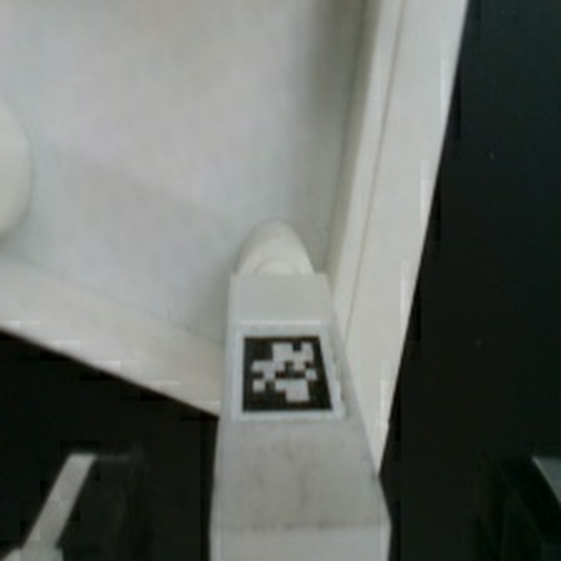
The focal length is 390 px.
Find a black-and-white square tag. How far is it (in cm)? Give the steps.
Pixel: (281, 374)
Opposite edges: (244, 374), (324, 374)
Size in pixels = 324 - 244 = 80 px
Physical size ≈ 1.9 cm
Distance from the camera = focal length · physical size / size in pixels = 390 · 1.9 / 80 = 9.3 cm
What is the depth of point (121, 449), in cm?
17.4
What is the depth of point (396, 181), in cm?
13.6
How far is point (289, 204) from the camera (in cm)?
16.0
